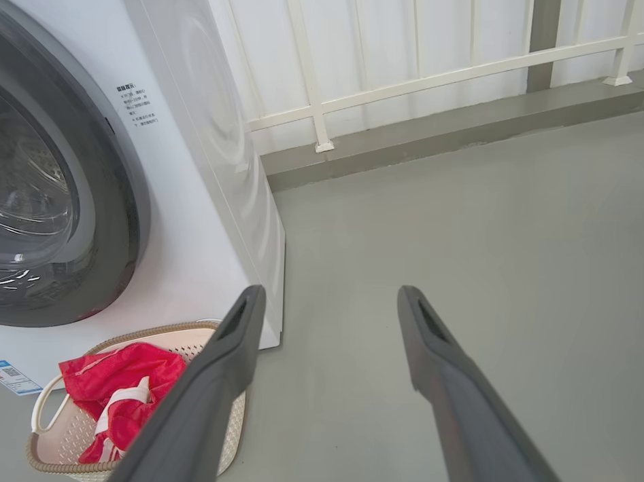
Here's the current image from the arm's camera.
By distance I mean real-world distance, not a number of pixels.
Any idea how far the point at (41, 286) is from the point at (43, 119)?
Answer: approximately 265 millimeters
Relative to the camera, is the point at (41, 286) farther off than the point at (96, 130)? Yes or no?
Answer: yes
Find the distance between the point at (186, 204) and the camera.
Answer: approximately 480 millimeters
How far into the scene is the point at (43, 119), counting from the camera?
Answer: approximately 380 millimeters
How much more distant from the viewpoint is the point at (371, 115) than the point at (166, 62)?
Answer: approximately 1081 millimeters
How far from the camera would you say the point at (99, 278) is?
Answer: approximately 488 millimeters
